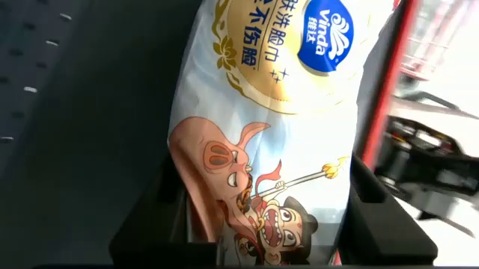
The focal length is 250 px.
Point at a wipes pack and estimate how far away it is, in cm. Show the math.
Position in the image: (265, 109)
Edge pixels: (174, 100), (352, 143)
Size in pixels = sqrt((352 - 174)^2 + (143 - 100)^2) = 183 px
Actual size ≈ 7.0 cm
Depth = focal length * actual size / size in pixels = 250 * 7.0 / 183 = 9.6 cm
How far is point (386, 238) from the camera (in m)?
0.078
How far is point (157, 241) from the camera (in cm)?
8.0
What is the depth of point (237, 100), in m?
0.093
